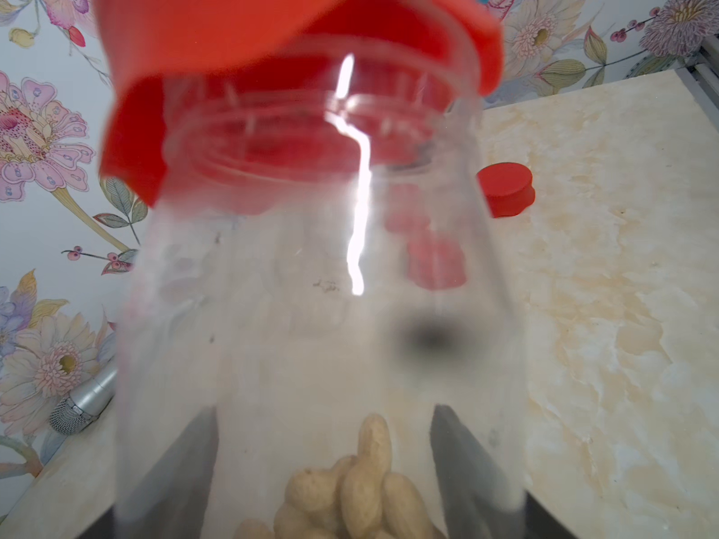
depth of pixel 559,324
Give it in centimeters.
29.0 cm
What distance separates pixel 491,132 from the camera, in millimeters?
519 mm
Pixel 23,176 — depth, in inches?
12.6 in
